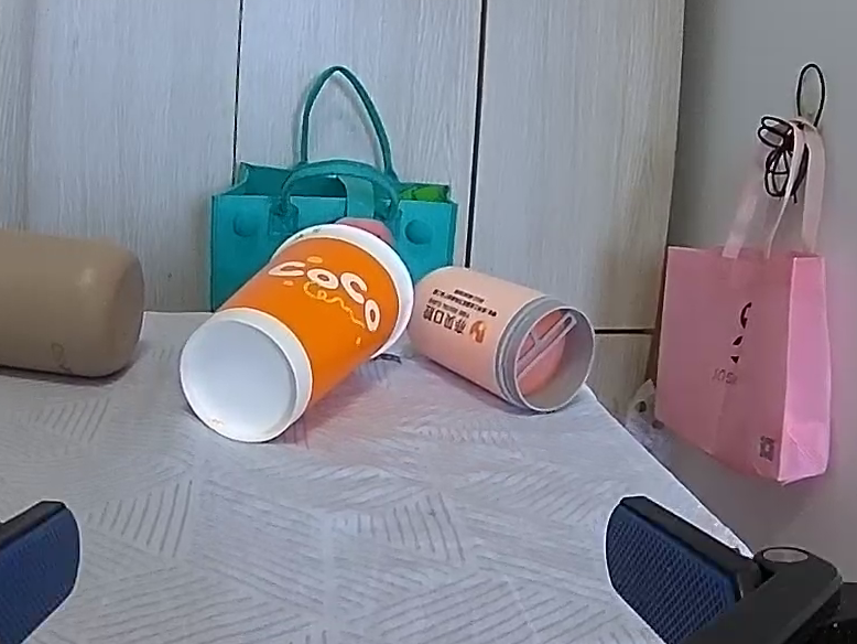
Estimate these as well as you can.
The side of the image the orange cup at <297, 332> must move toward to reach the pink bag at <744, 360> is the right.
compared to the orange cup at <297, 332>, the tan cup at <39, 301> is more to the left in this shot.
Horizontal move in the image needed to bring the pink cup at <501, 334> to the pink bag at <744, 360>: right.
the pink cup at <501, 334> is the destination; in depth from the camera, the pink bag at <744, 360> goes closer
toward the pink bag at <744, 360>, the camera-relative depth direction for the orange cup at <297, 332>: farther
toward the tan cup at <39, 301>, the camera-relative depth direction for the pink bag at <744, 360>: closer
